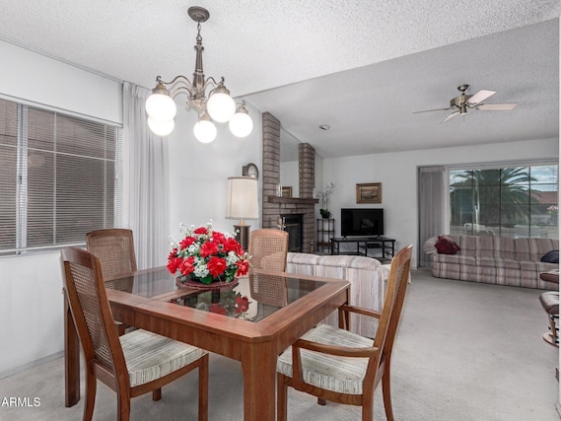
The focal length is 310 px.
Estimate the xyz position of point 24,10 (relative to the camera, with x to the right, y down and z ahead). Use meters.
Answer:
(-1.61, -1.26, 1.95)

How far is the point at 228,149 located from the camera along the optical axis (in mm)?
4366

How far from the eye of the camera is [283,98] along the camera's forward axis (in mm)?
4395

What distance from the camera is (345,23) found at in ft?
6.64

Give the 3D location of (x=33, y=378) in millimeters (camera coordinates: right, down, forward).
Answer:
(-1804, 1223, 2266)

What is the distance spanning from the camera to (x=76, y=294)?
146 centimetres

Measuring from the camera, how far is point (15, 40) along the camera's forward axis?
2308mm

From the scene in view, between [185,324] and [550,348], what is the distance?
10.4ft

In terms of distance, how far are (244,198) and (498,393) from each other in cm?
286

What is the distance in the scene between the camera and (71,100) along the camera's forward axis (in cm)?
269

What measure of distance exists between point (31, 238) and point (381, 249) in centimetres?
600

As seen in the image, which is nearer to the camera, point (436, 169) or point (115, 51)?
point (115, 51)

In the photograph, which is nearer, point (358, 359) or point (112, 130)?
point (358, 359)

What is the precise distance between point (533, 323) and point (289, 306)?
3262 mm

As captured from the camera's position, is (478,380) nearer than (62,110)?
Yes

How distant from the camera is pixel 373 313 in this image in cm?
173

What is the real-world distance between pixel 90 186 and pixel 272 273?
194 cm

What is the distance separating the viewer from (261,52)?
8.00ft

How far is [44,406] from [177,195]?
7.24 feet

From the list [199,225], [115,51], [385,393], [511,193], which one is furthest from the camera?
[511,193]

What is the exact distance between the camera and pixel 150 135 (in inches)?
126

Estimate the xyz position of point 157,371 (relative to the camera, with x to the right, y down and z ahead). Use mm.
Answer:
(-592, 774, 1484)

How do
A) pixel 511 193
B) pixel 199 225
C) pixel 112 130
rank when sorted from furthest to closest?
pixel 511 193, pixel 199 225, pixel 112 130
